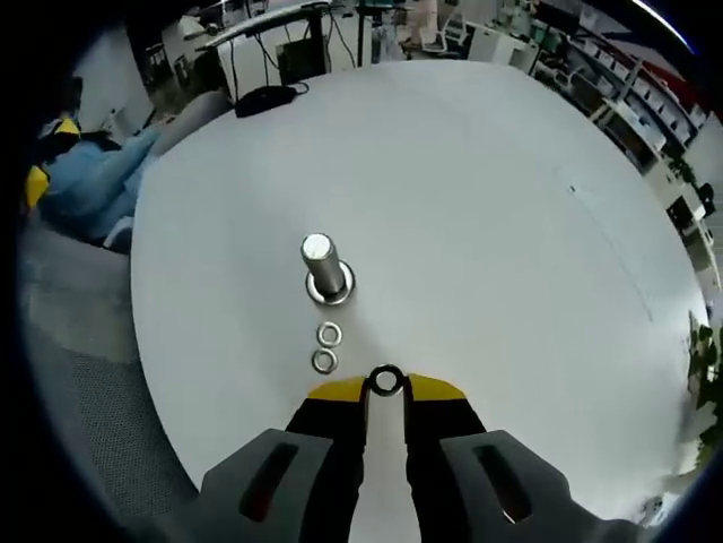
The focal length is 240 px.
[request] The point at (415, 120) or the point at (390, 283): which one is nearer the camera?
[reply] The point at (390, 283)
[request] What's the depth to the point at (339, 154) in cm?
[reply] 25 centimetres
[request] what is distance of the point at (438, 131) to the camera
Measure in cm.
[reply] 27 centimetres
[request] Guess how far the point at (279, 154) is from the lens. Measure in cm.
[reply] 25 centimetres
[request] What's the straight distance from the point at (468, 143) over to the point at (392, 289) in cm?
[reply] 23 centimetres
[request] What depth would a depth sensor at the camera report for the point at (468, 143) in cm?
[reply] 27 centimetres
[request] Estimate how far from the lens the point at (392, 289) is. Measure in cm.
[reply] 18 centimetres
